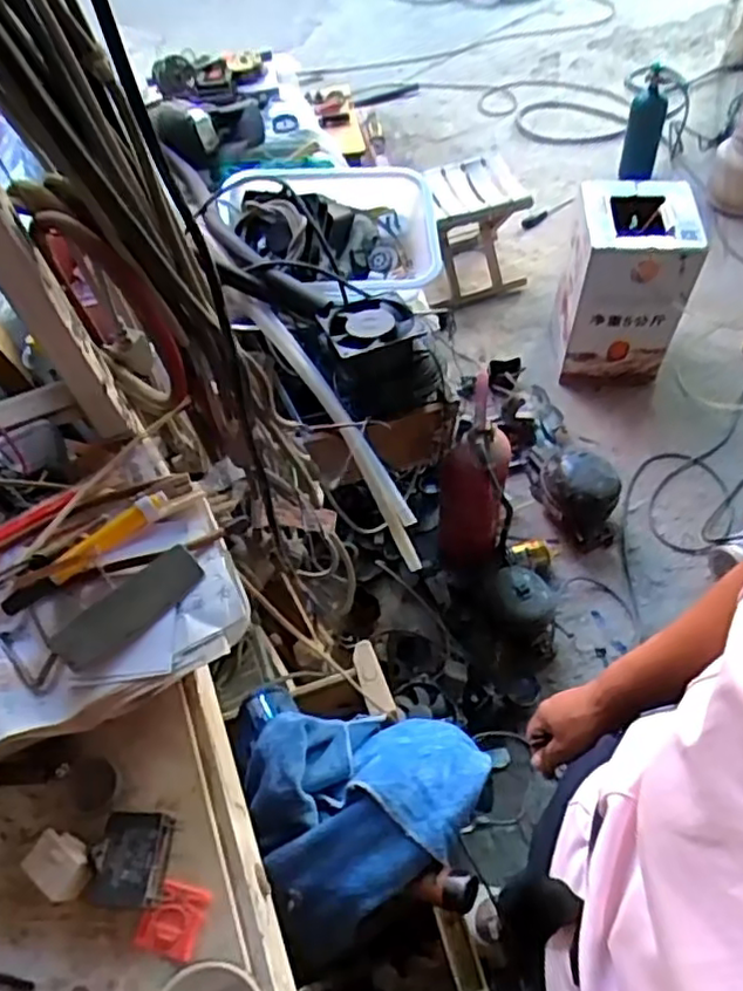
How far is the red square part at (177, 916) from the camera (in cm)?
39.4
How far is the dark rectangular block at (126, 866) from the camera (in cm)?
40.3
